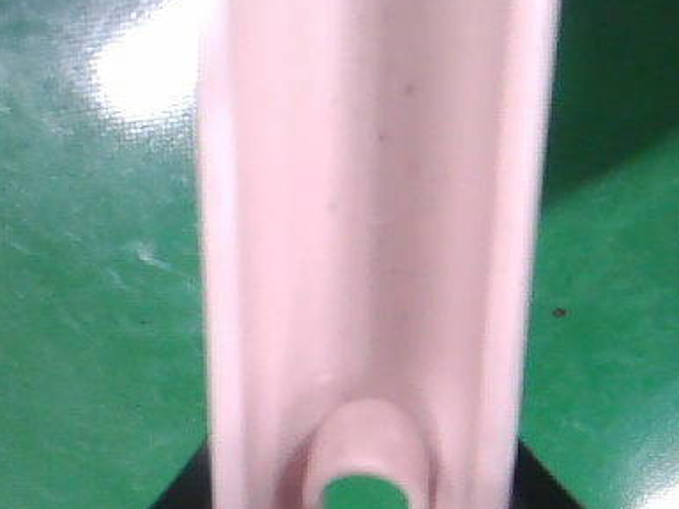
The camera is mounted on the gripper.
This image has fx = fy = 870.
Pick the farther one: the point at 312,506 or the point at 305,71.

the point at 305,71

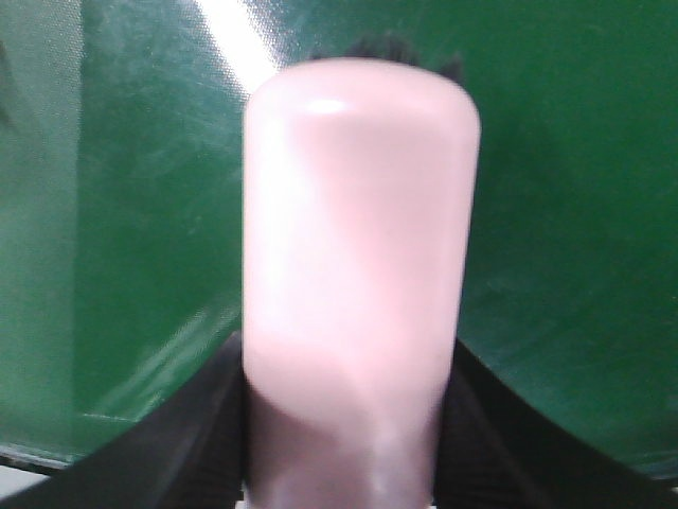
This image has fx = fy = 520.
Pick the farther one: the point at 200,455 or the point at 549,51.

the point at 549,51

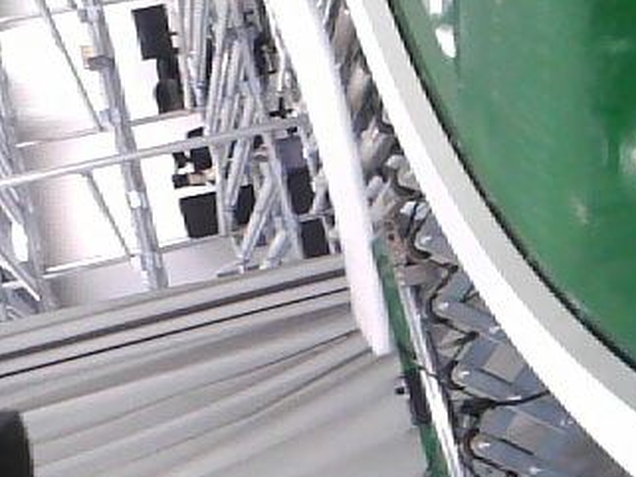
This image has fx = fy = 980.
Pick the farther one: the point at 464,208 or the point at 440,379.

the point at 440,379

